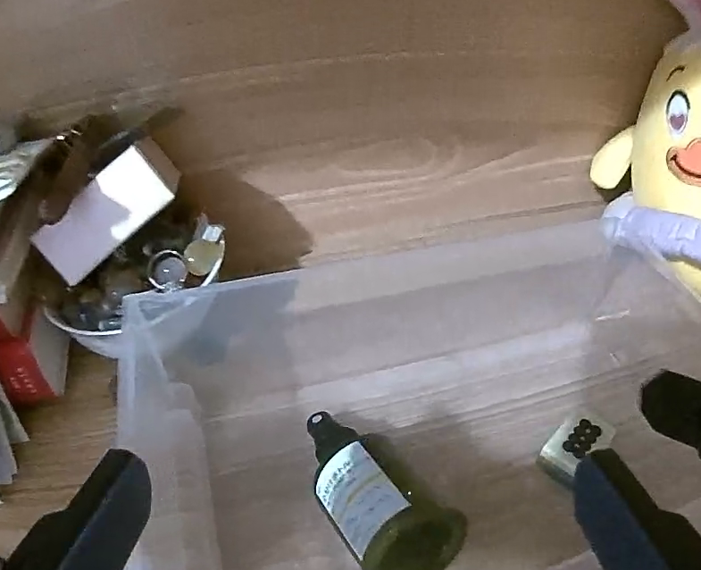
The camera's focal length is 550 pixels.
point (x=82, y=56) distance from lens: 262 mm
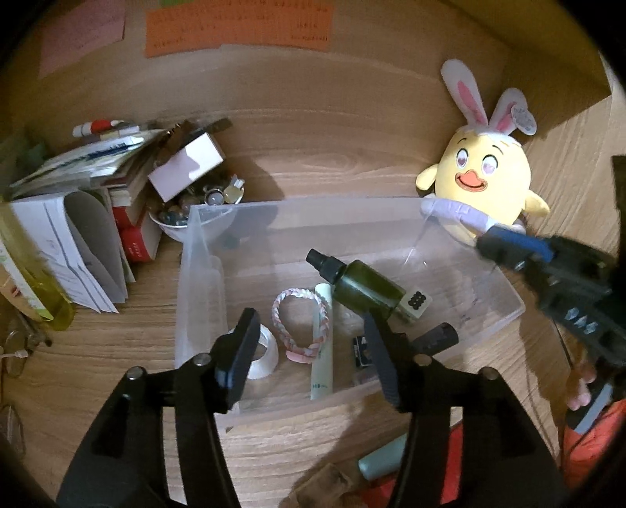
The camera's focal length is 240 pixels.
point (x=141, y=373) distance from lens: 61 mm
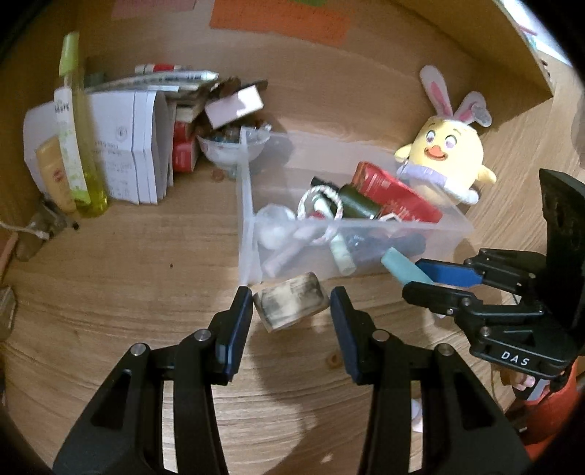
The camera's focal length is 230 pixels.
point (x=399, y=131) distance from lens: 396 mm
